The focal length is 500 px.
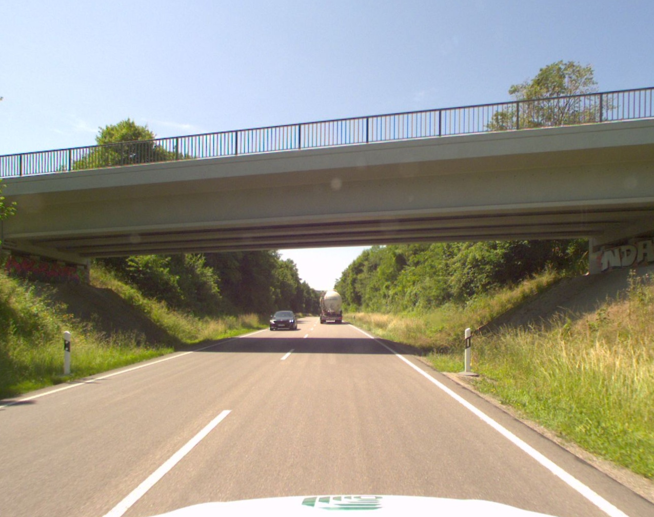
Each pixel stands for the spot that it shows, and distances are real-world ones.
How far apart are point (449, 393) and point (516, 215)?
1274 cm

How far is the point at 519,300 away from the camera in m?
25.2

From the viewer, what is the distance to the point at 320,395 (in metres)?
8.63

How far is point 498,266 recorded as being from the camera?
29.0 metres

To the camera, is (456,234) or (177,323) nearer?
(456,234)

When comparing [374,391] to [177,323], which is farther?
[177,323]

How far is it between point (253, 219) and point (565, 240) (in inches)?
680

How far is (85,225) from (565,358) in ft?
61.8

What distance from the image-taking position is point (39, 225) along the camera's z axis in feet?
75.0

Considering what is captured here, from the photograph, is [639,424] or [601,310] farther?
[601,310]

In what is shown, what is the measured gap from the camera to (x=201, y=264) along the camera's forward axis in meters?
49.0

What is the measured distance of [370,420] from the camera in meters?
6.66

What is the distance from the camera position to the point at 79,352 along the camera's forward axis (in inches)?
541

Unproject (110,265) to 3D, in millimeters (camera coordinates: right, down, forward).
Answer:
(-14842, 574, 34561)

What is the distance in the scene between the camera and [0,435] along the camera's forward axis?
6016mm

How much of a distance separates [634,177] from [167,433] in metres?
17.0

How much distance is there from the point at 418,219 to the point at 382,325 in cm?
1757

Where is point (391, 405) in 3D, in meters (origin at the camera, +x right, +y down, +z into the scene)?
(1.02, 2.29, 7.63)

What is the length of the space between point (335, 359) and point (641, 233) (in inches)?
559

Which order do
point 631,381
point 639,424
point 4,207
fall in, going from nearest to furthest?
point 639,424, point 631,381, point 4,207

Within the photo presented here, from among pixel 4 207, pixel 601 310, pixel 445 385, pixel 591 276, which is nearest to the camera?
pixel 445 385

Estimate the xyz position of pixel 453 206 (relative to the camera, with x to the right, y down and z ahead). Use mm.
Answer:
(4585, -1826, 18249)

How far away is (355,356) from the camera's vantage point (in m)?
15.8
